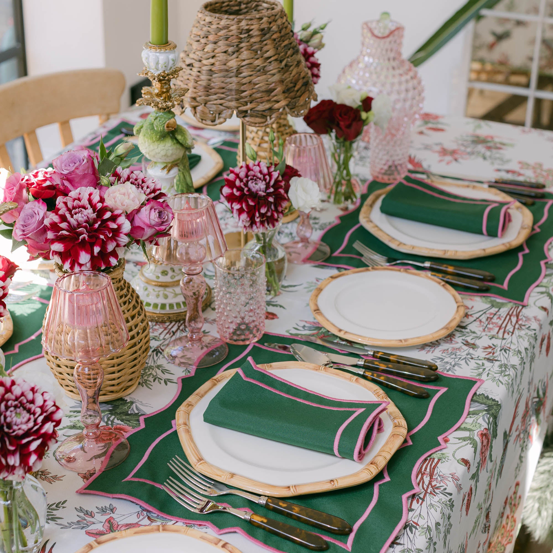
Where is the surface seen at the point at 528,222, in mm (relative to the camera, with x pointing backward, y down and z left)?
(-1386, -113, -526)

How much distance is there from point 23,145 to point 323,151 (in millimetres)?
2336

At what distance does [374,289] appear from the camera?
120 cm

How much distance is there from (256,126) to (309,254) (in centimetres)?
29

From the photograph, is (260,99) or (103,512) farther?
(260,99)

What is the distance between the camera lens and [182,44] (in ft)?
12.6

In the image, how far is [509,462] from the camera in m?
1.13

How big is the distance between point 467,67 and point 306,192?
233 cm

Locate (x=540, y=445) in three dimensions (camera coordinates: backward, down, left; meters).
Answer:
(-1.42, 0.36, -0.57)

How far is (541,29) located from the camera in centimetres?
292

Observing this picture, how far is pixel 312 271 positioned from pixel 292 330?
0.20m

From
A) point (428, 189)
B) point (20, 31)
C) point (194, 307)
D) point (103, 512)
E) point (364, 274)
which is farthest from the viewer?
point (20, 31)

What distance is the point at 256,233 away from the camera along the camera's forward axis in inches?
44.9

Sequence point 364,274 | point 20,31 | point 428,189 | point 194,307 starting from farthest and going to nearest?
1. point 20,31
2. point 428,189
3. point 364,274
4. point 194,307

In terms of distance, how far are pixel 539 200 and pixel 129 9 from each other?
7.56ft

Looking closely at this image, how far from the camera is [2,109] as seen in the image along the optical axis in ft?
5.60

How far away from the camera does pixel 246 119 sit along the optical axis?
1.18 metres

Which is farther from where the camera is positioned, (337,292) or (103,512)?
(337,292)

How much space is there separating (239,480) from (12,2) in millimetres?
2775

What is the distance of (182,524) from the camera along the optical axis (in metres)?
0.75

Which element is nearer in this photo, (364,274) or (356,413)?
(356,413)

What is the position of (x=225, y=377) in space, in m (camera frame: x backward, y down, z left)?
(-0.97, 0.15, 0.07)

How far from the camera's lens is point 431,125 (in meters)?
1.95
